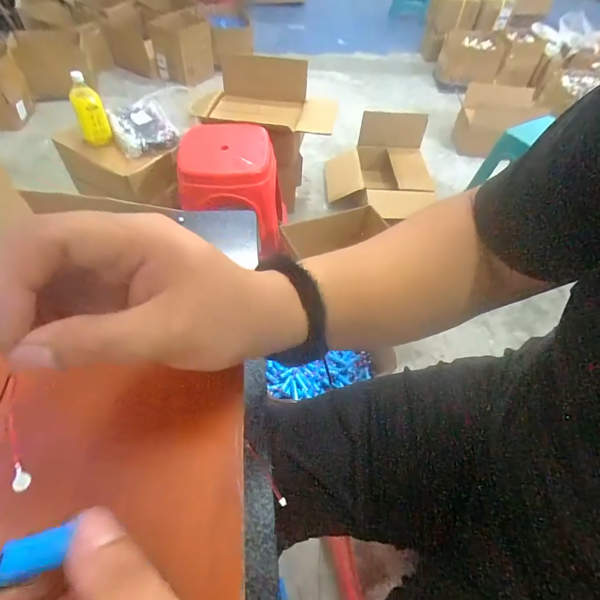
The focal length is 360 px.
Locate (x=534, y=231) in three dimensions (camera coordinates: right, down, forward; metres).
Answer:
(0.202, -0.059, 0.313)

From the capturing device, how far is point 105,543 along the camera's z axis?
0.431ft

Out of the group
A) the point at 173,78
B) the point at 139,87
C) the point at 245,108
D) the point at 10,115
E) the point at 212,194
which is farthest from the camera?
the point at 173,78

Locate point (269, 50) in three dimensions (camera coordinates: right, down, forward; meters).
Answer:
(-0.196, -1.587, 2.309)

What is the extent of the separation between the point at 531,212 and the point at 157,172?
1.064 m

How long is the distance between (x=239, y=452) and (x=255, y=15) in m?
2.458

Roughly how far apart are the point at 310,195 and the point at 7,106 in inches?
57.55

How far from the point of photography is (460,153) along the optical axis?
1.958m

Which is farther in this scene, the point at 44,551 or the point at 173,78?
the point at 173,78

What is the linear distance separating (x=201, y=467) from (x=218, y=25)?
7.538 ft

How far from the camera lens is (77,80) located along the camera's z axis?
0.972 m

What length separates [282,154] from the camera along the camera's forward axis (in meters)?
1.257

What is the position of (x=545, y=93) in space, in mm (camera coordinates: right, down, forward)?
(1334, -1123, 1975)

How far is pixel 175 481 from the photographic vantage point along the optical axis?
193 mm

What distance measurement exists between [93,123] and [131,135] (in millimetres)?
102

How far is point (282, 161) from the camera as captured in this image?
1.286m

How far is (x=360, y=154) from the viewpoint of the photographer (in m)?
1.717

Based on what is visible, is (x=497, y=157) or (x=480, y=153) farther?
(x=480, y=153)

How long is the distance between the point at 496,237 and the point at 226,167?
0.822 meters

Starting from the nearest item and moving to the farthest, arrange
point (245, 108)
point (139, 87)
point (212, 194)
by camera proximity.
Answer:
point (212, 194) < point (245, 108) < point (139, 87)

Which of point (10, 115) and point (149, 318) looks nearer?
point (149, 318)

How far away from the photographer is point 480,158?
1.996 metres

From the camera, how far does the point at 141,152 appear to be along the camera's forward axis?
3.568ft
